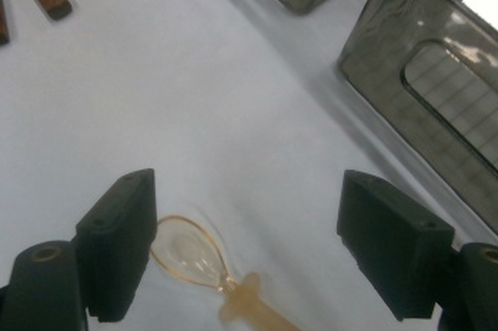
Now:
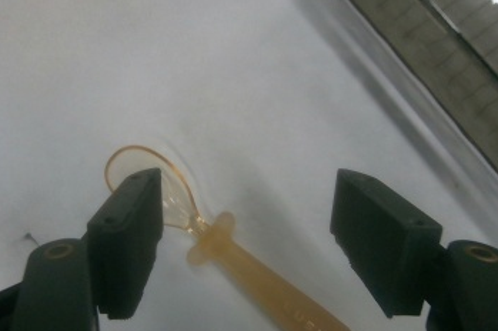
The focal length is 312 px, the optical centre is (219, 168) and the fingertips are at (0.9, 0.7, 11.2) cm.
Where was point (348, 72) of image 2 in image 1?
[354, 144]
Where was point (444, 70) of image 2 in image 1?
[436, 142]
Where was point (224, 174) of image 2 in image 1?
[250, 238]
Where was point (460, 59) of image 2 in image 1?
[447, 135]
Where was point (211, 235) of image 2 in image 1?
[239, 293]
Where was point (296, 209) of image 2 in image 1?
[314, 267]
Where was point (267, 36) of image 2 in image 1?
[282, 114]
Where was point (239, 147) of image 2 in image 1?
[261, 213]
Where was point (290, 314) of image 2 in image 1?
out of view
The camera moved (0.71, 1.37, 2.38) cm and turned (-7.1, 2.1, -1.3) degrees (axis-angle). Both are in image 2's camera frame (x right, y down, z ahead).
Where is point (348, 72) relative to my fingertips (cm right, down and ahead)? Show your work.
Match in image 1: (354, 144)
Lens distortion: small
Without the rotation = (354, 144) rotated by (7.1, -2.1, 1.3) degrees = (344, 108)
Shift in y = 108 − 72 = 36 px
Pixels from centre = 108 − 168 = -60 px
Depth = (focal length × move down − pixels from centre × move ahead) / shift = (312 × 1.37 − (-60) × 2.38) / 36 = (427.44 − (-142.8)) / 36 = 570.24 / 36 = 15.8 cm
Right of the camera = (x − centre x) × depth / focal length = (348 − 219) × 15.8 / 312 = 6.5 cm
Down from the camera = (y − centre y) × depth / focal length = (72 − 168) × 15.8 / 312 = -4.9 cm
Offset = (right, down, depth) − fingertips = (6.5, -4.9, 15.8) − (0.9, 0.7, 11.2) = (5.6, -5.6, 4.6) cm
Between the fingers? no
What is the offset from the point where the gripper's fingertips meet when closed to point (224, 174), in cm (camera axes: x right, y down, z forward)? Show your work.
Match in image 1: (250, 238)
Lens distortion: small
Without the rotation = (250, 238) rotated by (7.1, -2.1, 1.3) degrees = (237, 199)
Shift in y = 199 − 174 = 25 px
Pixels from centre = 199 − 168 = 31 px
Depth = (focal length × move down − pixels from centre × move ahead) / shift = (312 × 1.37 − 31 × 2.38) / 25 = (427.44 − 73.78) / 25 = 353.66 / 25 = 14.1 cm
Right of the camera = (x − centre x) × depth / focal length = (224 − 219) × 14.1 / 312 = 0.2 cm
Down from the camera = (y − centre y) × depth / focal length = (174 − 168) × 14.1 / 312 = 0.3 cm
Offset = (right, down, depth) − fingertips = (0.2, 0.3, 14.1) − (0.9, 0.7, 11.2) = (-0.7, -0.4, 2.9) cm
Between the fingers? no
